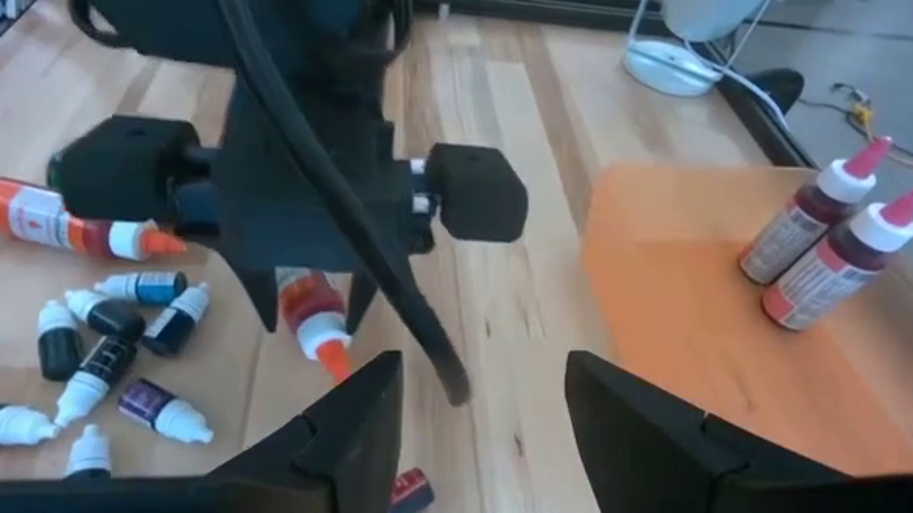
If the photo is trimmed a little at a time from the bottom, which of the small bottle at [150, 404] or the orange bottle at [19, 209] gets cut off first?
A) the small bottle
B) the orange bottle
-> A
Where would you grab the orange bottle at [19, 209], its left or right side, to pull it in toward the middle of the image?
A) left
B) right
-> B
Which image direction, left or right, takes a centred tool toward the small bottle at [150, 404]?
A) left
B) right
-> A
